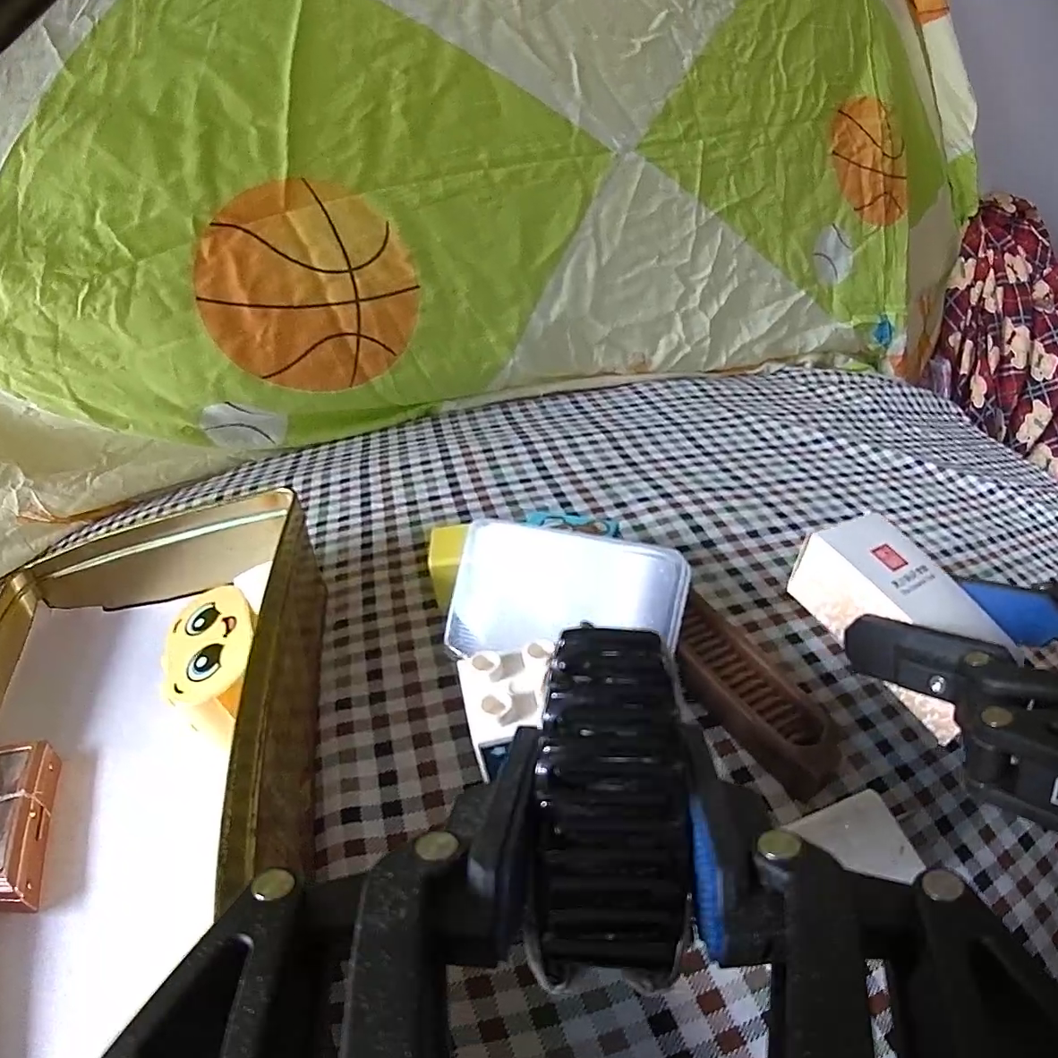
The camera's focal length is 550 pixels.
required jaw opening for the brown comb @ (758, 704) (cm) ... 2.7
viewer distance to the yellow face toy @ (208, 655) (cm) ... 14.8
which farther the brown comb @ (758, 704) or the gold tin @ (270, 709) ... brown comb
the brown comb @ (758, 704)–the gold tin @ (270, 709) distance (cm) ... 15.3
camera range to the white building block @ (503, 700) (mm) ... 139
